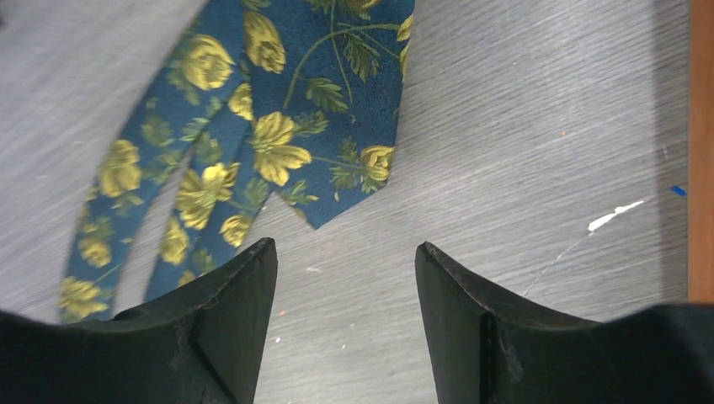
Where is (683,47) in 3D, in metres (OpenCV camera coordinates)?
(0.133, -0.064, 0.145)

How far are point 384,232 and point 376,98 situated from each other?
76 millimetres

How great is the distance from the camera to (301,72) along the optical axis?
0.172 m

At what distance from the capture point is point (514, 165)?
0.587 ft

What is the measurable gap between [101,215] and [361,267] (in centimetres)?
17.3

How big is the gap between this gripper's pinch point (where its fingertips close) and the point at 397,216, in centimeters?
6.2

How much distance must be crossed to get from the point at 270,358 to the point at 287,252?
0.346 ft

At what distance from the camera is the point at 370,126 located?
0.178 meters

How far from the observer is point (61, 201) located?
0.235 meters

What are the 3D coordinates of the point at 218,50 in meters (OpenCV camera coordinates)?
(-0.064, -0.074, 0.172)

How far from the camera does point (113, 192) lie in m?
0.224

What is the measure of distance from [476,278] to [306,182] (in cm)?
12.0

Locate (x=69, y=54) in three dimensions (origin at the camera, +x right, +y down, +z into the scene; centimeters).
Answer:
(-14.6, -7.9, 18.5)

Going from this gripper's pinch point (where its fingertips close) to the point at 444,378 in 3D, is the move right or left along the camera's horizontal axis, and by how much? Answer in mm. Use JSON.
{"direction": "right", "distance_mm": 30}

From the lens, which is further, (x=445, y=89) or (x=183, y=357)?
(x=445, y=89)

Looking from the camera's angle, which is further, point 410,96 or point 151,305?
point 410,96

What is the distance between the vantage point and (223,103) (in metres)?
0.185

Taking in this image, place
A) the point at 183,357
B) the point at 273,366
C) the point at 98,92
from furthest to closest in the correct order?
the point at 273,366 → the point at 98,92 → the point at 183,357

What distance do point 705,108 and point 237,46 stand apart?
0.679ft

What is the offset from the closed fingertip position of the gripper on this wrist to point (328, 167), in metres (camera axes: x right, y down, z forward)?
(-0.010, -0.038, 0.043)

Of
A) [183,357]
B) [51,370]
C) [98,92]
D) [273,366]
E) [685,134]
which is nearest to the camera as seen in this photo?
[51,370]

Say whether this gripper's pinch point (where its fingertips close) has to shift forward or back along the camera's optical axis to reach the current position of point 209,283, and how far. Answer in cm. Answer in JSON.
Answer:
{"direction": "back", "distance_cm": 5.2}

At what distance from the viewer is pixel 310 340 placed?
26.3cm

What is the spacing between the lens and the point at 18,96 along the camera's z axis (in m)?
0.202

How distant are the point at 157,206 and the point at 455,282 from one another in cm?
19.7

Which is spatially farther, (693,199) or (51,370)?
(693,199)

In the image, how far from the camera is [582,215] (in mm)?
186
